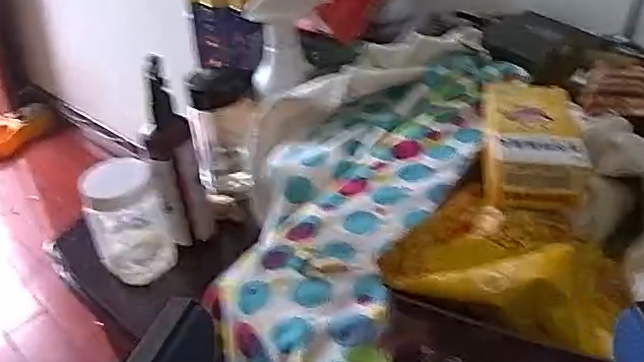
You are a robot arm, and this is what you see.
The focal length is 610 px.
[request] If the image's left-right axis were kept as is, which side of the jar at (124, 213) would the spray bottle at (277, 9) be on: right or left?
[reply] Right.
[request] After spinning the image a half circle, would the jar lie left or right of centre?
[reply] Right.
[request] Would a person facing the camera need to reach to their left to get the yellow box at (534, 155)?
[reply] Yes.
